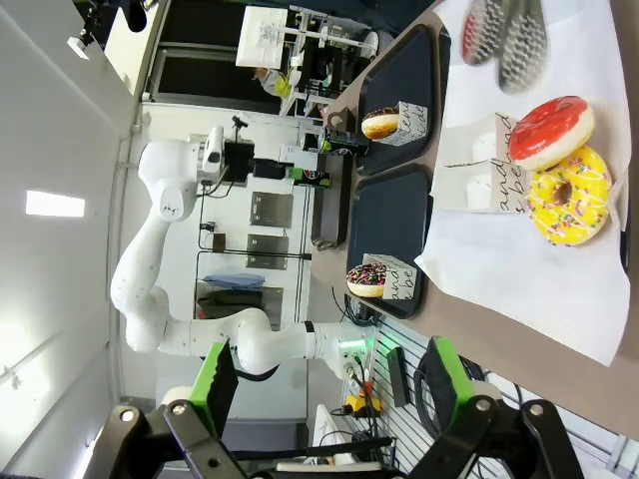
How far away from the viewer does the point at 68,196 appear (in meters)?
2.55

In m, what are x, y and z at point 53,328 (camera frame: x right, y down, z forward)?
(-2.216, 0.683, 2.371)

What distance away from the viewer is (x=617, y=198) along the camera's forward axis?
8.75 inches

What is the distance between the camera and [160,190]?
67.6 cm

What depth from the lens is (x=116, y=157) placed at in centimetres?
337.8

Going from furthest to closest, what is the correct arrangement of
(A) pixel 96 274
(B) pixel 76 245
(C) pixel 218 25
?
(C) pixel 218 25 → (A) pixel 96 274 → (B) pixel 76 245

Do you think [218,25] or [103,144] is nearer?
[103,144]

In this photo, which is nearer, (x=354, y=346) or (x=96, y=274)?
(x=354, y=346)

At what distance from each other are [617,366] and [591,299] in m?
0.07

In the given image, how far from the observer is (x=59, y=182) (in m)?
2.38

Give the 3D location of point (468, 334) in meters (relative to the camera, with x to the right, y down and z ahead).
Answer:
(0.194, 0.115, 0.436)

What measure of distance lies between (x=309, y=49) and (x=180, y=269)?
8.956 feet

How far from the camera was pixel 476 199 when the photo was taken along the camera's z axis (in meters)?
0.37

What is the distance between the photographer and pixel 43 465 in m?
1.90

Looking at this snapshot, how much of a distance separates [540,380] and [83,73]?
349.6 cm

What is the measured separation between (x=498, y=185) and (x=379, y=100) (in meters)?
0.49

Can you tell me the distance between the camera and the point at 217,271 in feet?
13.14

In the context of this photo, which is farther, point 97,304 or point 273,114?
point 273,114

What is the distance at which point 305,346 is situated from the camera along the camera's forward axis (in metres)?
1.09

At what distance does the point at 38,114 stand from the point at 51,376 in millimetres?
2065

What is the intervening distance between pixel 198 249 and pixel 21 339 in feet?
7.37

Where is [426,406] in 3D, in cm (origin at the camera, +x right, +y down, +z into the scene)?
(24.0, 36.1, 73.7)

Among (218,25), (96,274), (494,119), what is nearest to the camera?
(494,119)
